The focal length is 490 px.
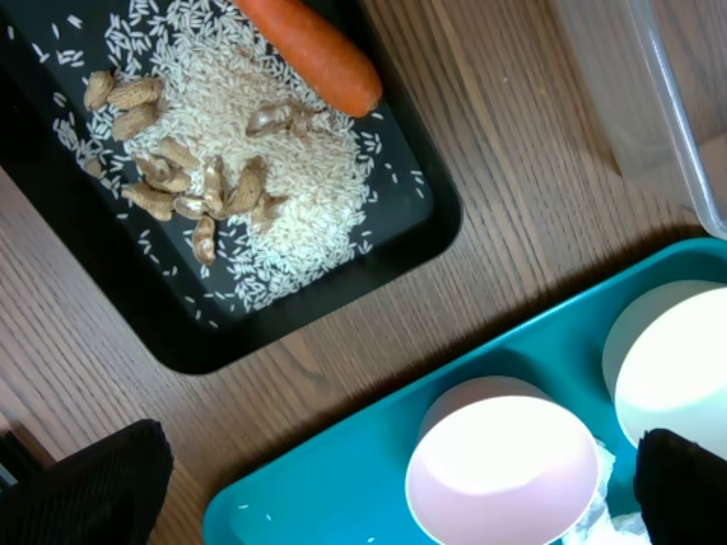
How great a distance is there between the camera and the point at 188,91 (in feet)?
0.87

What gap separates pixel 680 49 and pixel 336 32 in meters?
0.19

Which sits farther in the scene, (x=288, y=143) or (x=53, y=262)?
(x=53, y=262)

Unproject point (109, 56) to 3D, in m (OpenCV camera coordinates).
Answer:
(-0.130, -0.111, 0.264)

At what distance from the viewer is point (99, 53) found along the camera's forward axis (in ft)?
0.87

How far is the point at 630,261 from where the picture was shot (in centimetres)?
29.7

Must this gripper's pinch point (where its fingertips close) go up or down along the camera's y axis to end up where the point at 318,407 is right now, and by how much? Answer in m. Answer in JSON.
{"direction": "down", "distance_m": 0.057}

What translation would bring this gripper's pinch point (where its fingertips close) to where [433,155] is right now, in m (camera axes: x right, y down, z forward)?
(0.031, -0.097, 0.166)

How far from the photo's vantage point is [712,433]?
297mm

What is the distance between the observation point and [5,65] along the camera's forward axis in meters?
0.27

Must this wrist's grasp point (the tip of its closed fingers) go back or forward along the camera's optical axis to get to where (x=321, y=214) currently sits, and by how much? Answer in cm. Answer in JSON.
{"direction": "forward", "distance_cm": 18.9}

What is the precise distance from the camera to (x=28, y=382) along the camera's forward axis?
0.33 m

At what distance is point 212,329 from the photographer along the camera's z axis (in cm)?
31.3

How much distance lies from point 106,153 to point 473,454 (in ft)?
0.97

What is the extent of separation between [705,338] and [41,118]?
410 mm

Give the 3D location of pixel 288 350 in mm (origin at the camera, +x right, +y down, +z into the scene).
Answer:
(-47, 50, 321)

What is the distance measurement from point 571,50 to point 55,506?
28.9 centimetres

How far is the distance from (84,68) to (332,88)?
0.13 metres

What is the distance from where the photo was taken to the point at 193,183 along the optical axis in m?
0.28

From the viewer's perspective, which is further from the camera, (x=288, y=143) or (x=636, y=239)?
(x=636, y=239)

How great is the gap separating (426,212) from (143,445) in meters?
0.22

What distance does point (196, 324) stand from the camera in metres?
0.31

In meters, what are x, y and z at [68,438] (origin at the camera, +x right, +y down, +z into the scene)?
(-0.197, 0.112, 0.345)

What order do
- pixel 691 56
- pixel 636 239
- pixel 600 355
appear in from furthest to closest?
1. pixel 600 355
2. pixel 636 239
3. pixel 691 56

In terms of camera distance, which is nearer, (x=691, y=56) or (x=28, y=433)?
(x=691, y=56)

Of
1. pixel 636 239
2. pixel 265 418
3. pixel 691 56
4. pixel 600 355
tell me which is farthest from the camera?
pixel 265 418

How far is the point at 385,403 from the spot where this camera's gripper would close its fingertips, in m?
0.23
